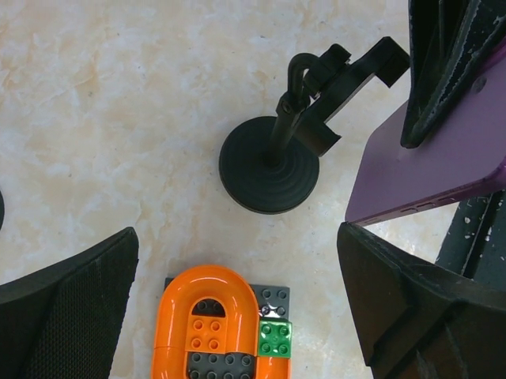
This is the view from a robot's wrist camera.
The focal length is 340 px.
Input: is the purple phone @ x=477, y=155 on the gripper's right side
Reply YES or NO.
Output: YES
